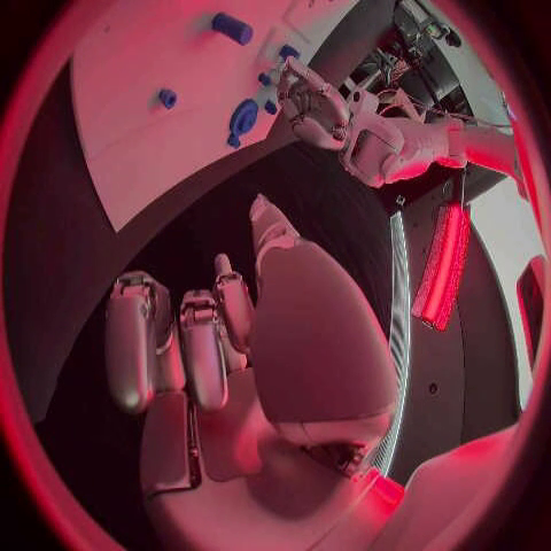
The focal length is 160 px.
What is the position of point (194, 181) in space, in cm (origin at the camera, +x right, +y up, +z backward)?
(-15.7, 15.3, -27.3)

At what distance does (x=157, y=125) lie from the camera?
0.108 metres

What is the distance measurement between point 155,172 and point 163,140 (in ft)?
0.135

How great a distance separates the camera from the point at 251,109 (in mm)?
206

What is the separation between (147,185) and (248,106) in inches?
7.32

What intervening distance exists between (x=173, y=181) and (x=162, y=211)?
0.215 ft

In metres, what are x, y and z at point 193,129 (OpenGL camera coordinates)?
(-0.105, 0.158, -0.158)

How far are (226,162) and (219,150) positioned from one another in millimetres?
73

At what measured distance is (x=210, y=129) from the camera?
185 millimetres

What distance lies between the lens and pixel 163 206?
0.766ft

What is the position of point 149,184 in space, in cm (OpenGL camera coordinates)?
(-16.5, 10.0, -15.9)

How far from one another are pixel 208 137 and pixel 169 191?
101mm

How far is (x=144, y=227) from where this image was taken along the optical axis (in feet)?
0.705

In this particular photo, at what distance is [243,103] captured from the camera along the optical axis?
0.630 feet

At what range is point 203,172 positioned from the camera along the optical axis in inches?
10.89

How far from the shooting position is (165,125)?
0.117 m

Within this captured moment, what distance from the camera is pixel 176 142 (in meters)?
0.151
